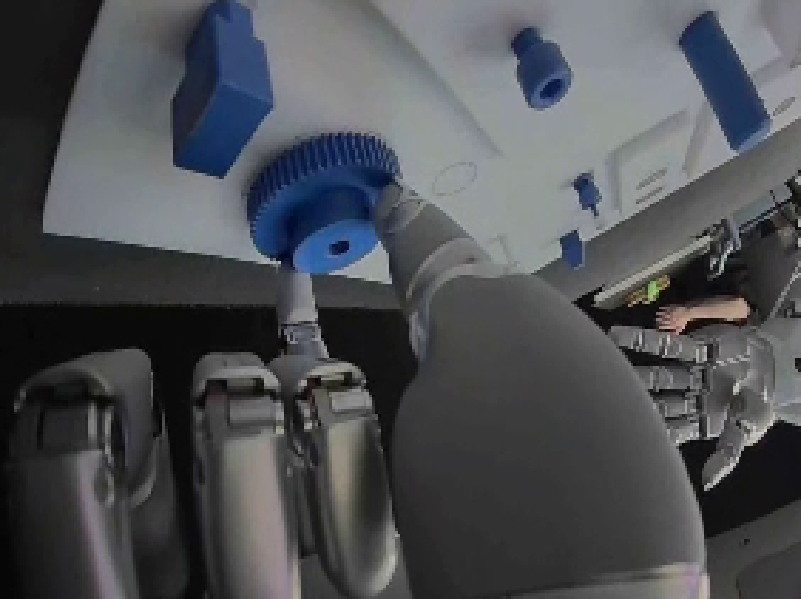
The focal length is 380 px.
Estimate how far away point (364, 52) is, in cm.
9.4
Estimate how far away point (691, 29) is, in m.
0.091
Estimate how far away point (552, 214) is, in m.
0.253
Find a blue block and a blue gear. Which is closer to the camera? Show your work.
Blue block: at (222, 97), depth ≈ 6.0 cm
Blue gear: at (311, 205), depth ≈ 12.3 cm
Compare the depths: 6.0 < 12.3
Answer: blue block
